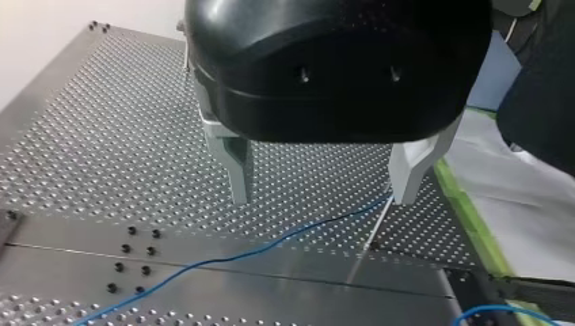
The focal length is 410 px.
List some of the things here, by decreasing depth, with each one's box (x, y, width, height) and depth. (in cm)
1. green tape: [435, 159, 79, 117]; 68.3 cm
2. blue cable: [452, 304, 108, 22]; 58.2 cm

